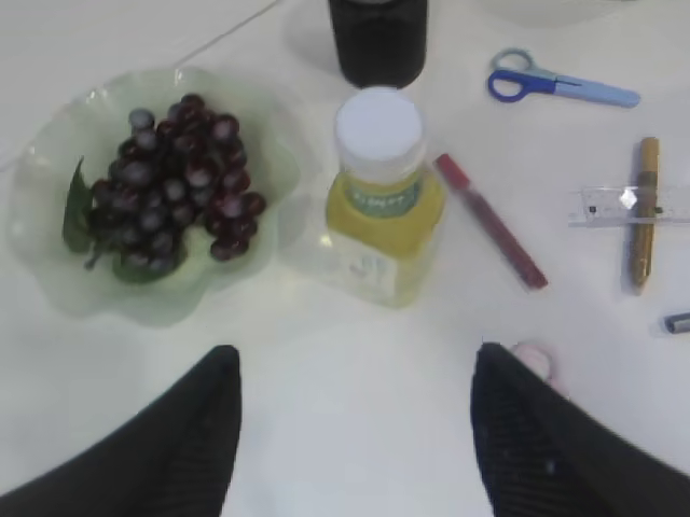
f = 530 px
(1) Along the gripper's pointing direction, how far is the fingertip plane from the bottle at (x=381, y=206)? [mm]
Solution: To be level with the bottle at (x=381, y=206), the gripper must still advance 145 millimetres.
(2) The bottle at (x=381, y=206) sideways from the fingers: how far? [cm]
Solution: Relative to the jaws, the side-to-side position of the bottle at (x=381, y=206) is 1.4 centimetres right.
